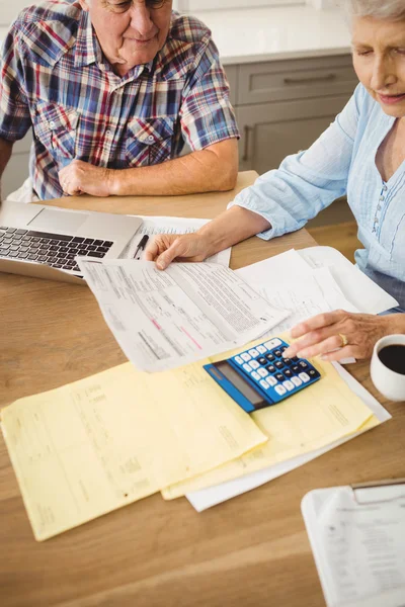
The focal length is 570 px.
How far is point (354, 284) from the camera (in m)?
1.07
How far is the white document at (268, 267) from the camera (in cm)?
109.4
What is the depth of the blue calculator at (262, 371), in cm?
82.6
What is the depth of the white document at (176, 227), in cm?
122.6
